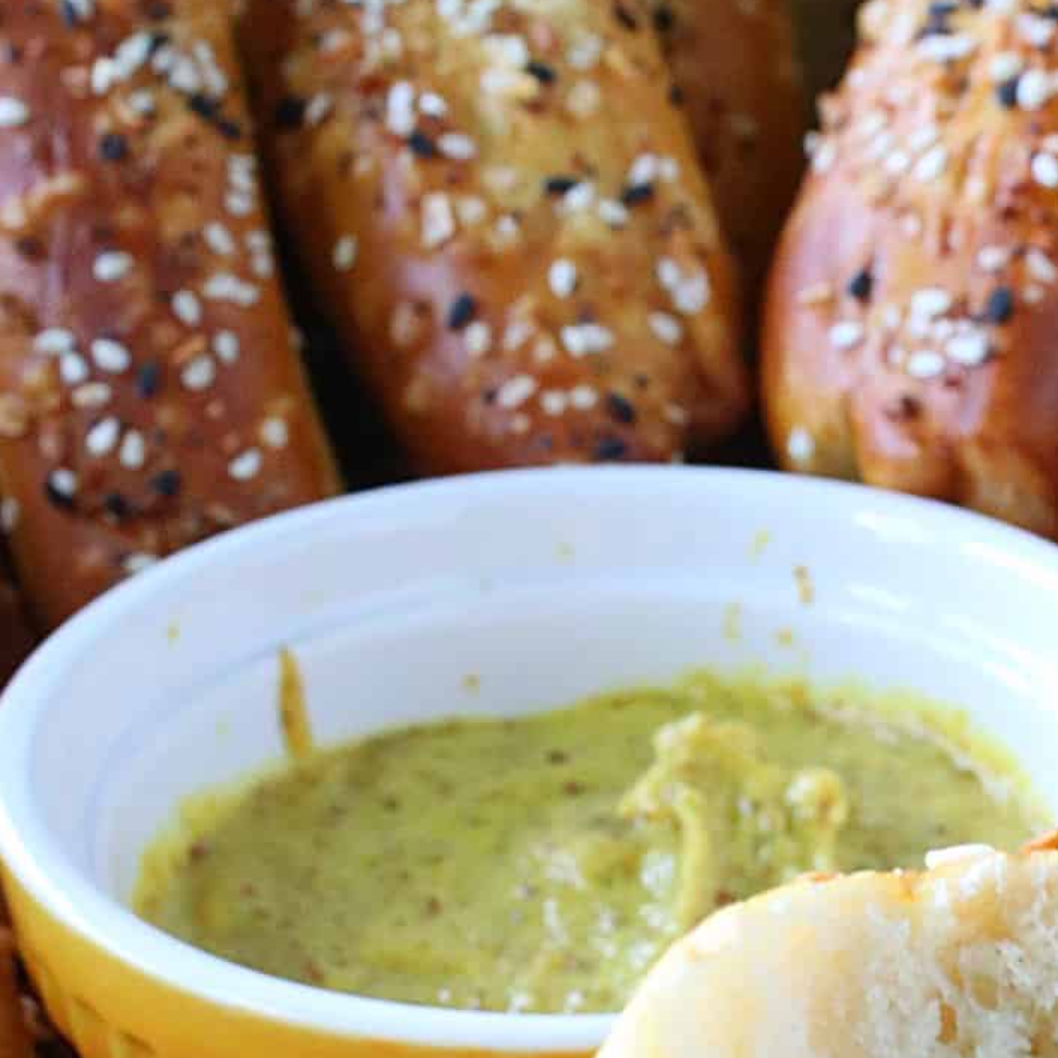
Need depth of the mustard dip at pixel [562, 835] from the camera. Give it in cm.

In camera coordinates, the mustard dip at pixel [562, 835] has a depth of 28.4 cm.

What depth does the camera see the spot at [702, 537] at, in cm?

The range from the camera to the spot at [702, 537] is 30.8 cm.

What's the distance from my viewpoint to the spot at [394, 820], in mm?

The spot at [394, 820] lies at roughly 288 mm from the camera.

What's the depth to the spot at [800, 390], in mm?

The distance between the lens and the spot at [800, 390] is 316 mm.

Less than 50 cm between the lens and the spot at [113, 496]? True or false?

True.

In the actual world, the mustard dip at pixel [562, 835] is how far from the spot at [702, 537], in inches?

Between the mustard dip at pixel [562, 835] and the spot at [702, 537], the distance is 1.4 in.

